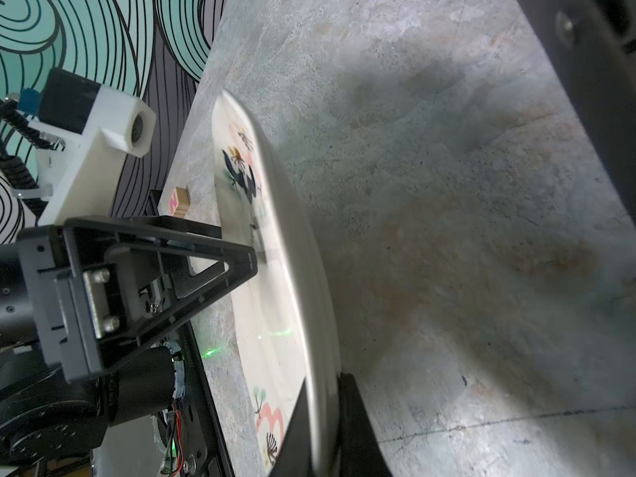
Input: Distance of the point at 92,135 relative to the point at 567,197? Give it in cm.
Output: Around 23.5 centimetres.
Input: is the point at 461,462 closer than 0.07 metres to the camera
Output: No.
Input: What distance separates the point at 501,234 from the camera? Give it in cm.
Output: Roughly 11.5 centimetres.
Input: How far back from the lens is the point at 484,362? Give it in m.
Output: The camera is 0.115 metres from the point at 484,362.
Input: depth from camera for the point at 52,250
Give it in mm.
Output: Close to 128 millimetres.
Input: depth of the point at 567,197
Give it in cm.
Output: Close to 10.1 centimetres.
